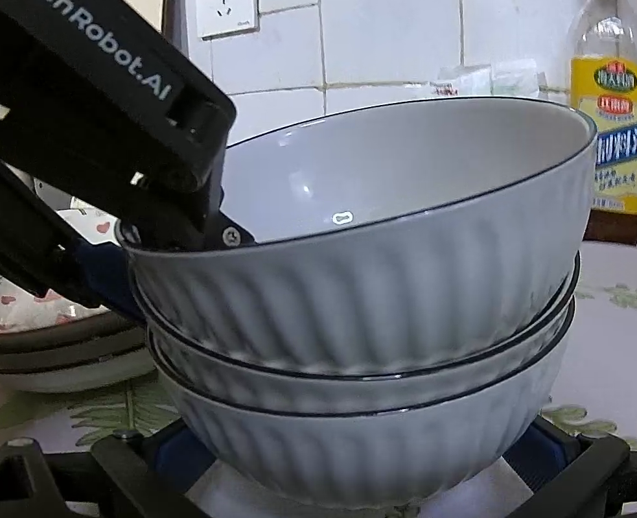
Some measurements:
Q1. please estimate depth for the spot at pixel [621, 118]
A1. approx. 0.328 m

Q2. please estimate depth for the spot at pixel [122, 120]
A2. approx. 0.081 m

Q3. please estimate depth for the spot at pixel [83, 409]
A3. approx. 0.192 m

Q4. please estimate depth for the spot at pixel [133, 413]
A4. approx. 0.188 m

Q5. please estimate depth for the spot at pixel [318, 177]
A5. approx. 0.167 m

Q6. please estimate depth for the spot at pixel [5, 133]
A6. approx. 0.086 m

